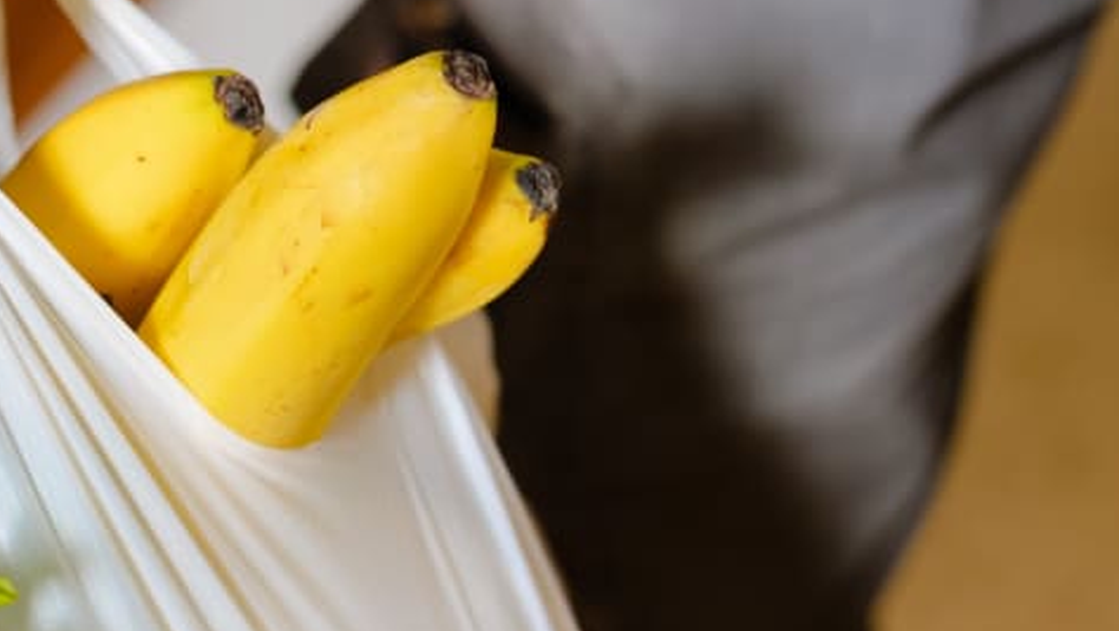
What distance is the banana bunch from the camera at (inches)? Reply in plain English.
That's 28.7 inches.
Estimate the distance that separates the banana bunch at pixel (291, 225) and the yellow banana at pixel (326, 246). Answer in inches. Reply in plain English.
0.4 inches or so.
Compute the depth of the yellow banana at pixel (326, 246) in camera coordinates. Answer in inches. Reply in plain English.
28.5 inches from the camera.
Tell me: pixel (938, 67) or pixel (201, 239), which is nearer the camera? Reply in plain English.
It's pixel (201, 239).
